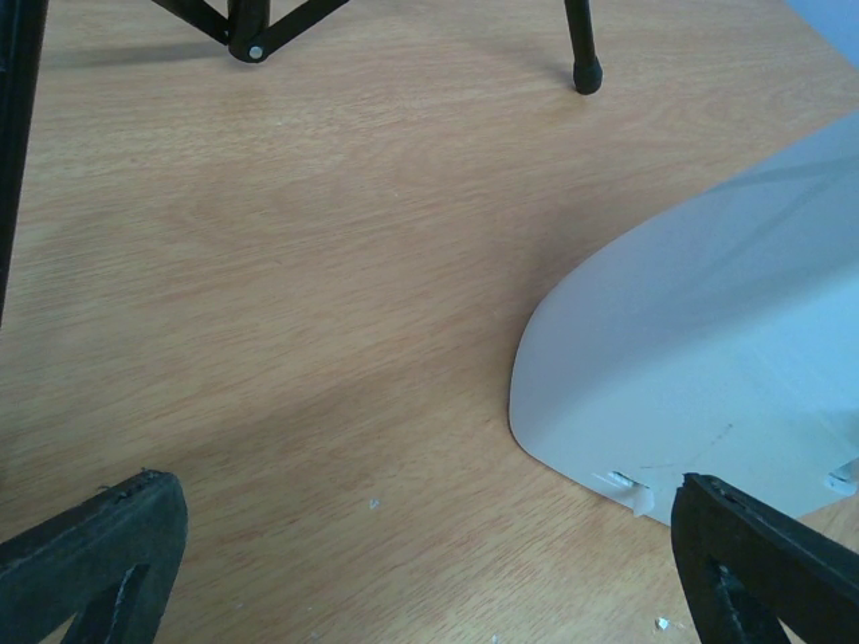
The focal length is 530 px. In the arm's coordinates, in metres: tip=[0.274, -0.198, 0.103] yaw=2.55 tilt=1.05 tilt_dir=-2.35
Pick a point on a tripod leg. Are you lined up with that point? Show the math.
Tripod leg: at (585, 67)
Spot straight below the gripper: (340, 567)
Offset right in the image ≈ 0.121 m
Offset up in the image ≈ 0.293 m
Image right, in the arm's axes = (cos(yaw), sin(yaw)) = (cos(2.55), sin(2.55)) = (-0.830, 0.558)
Image up, in the arm's axes = (-sin(yaw), cos(yaw)) = (-0.558, -0.830)
Move = offset right × image right + offset up × image up = 0.121 × (-0.830, 0.558) + 0.293 × (-0.558, -0.830) = (-0.264, -0.176) m
Goal = tip + move = (0.274, -0.198) + (-0.264, -0.176) = (0.010, -0.374) m
Distance to move = √((-0.264)² + (-0.176)²) = 0.317 m
Lined up (within 0.02 m)? 0.317 ≥ 0.02, so no
